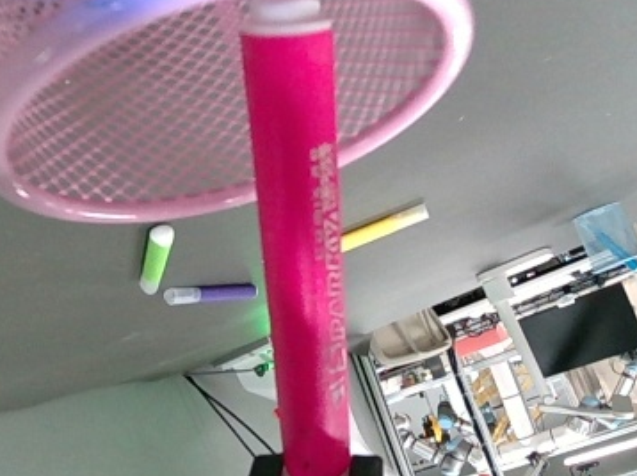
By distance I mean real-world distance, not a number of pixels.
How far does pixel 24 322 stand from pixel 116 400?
2.110ft

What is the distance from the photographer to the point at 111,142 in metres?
0.155

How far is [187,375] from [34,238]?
39.12 inches

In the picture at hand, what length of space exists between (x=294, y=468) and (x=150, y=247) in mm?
350

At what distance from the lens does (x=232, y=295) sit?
2.364 feet

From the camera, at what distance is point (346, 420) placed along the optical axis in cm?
14.4

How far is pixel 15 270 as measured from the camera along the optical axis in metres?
0.457

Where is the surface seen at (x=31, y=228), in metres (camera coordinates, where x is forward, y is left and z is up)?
(0.402, 0.162, 0.005)

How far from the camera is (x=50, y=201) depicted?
0.447 feet

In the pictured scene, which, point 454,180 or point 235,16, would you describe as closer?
point 235,16

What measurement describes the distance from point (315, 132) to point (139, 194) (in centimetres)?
6.4

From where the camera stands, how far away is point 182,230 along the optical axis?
48.9 centimetres

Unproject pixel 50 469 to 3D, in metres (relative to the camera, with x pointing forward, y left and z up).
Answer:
(1.009, 0.387, -0.337)

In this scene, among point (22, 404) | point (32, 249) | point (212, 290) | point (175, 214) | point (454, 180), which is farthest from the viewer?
point (22, 404)

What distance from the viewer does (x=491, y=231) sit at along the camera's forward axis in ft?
3.209

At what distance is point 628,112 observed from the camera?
594 millimetres

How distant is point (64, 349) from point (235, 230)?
31.9cm

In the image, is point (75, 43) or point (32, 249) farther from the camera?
point (32, 249)

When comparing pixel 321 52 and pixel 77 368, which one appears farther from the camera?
pixel 77 368

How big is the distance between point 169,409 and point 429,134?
38.33 inches

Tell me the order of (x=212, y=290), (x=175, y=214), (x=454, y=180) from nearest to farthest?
(x=175, y=214) → (x=454, y=180) → (x=212, y=290)

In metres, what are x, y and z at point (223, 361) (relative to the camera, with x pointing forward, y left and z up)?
(1.317, 0.179, -0.236)

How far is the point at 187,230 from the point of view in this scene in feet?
1.619
